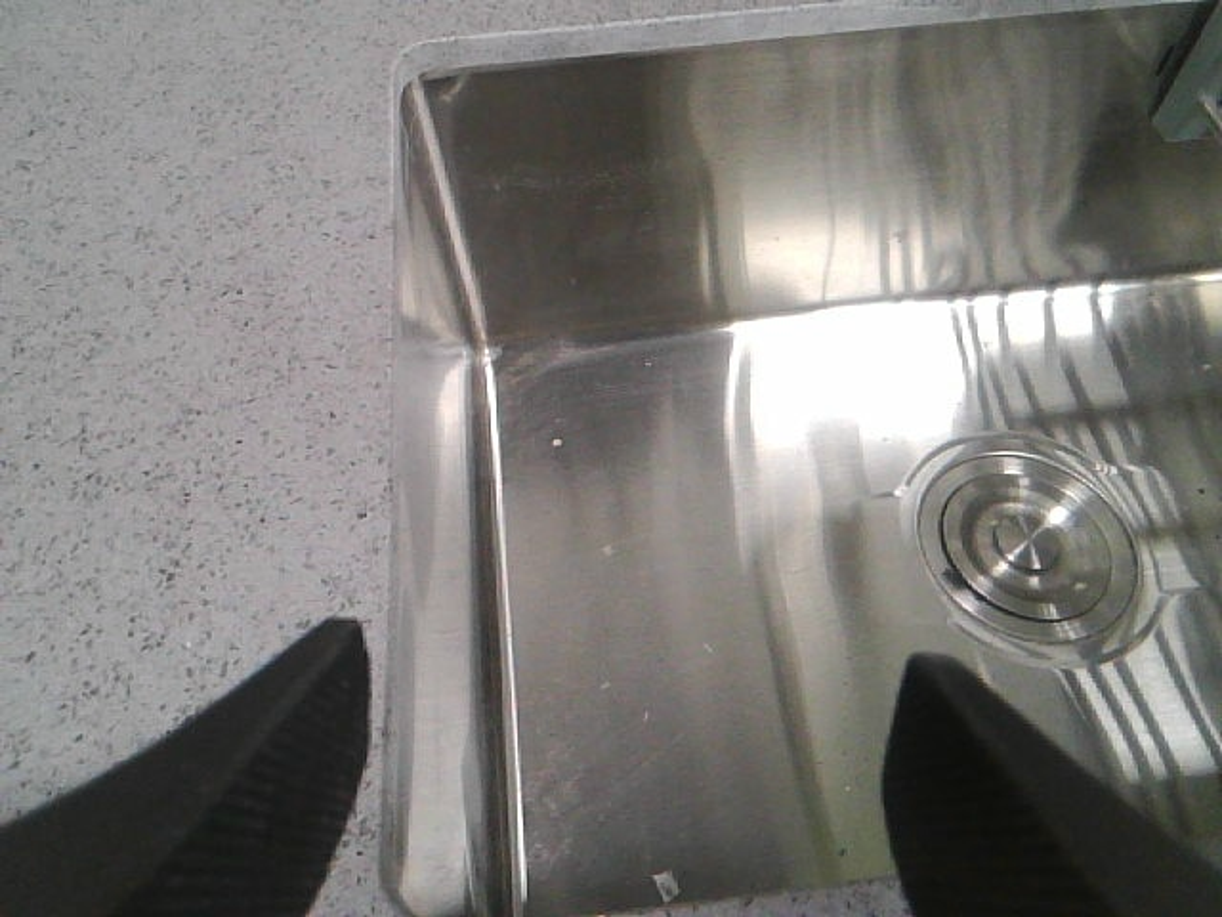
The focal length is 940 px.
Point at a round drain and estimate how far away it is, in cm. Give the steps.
Position in the image: (1024, 539)
Edge pixels: (976, 443), (1073, 638)
Apparent size = √((1073 − 976)² + (638 − 443)²) = 218 px
Actual size ≈ 11.6 cm
Distance from the camera = focal length × actual size ÷ apparent size = 940 × 11.6 ÷ 218 = 50.0 cm
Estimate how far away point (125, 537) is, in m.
0.279
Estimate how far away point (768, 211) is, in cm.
51.2
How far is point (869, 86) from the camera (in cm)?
45.0
